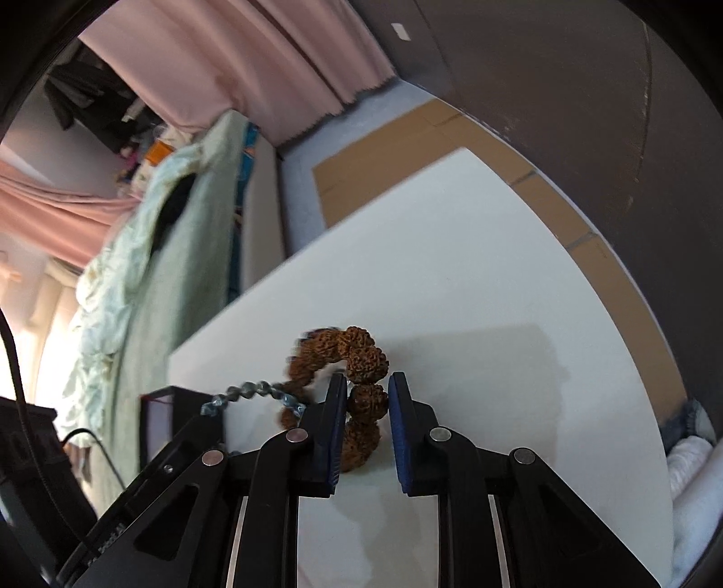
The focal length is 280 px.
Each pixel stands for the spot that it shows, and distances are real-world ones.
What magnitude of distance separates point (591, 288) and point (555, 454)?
8.8 centimetres

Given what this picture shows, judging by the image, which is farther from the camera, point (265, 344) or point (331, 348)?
point (265, 344)

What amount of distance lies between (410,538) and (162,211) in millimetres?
816

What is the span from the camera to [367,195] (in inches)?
35.56

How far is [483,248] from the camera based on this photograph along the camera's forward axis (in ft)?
0.51

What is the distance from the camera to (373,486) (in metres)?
0.14

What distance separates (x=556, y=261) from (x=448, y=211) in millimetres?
81

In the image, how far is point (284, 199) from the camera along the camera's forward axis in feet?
3.86

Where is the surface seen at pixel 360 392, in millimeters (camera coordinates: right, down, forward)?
(-2, 36, 118)

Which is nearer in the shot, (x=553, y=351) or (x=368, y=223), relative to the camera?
(x=553, y=351)

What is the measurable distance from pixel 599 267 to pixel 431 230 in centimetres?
56.0

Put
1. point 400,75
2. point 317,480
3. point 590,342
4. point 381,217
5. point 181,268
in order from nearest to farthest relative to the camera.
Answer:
point 317,480
point 590,342
point 381,217
point 181,268
point 400,75

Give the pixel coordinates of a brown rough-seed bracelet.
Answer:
(361, 357)

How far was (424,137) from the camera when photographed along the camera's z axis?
2.880ft

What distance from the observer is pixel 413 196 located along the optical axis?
0.20 meters

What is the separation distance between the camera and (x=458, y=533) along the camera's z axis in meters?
0.04

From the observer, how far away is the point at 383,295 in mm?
183

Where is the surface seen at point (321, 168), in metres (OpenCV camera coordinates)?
(-0.198, -0.643, 1.128)
